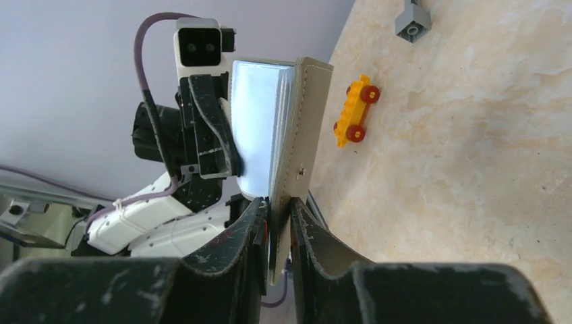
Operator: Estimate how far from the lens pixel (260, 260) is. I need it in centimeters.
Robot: 10.3
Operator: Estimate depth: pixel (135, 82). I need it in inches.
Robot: 25.3
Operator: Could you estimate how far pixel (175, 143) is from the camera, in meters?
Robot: 0.356
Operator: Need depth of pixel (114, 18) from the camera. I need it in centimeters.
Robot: 57.9
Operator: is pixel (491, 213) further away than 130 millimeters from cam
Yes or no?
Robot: yes
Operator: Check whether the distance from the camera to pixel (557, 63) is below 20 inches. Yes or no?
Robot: yes
